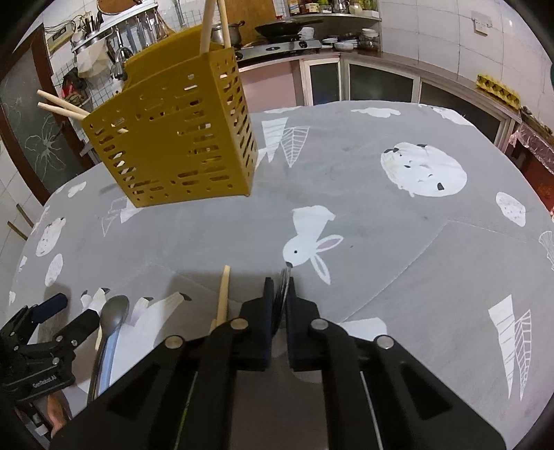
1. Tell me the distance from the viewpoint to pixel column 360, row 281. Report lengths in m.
0.126 m or so.
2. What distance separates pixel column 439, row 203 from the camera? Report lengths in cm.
That's 15.1 cm.
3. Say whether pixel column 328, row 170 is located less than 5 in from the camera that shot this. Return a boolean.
False
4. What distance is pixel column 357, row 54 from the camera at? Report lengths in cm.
It's about 87.3 cm away.
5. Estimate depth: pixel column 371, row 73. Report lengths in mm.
The depth is 909 mm.
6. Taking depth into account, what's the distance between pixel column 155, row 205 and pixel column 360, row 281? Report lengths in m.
0.213 m or so.
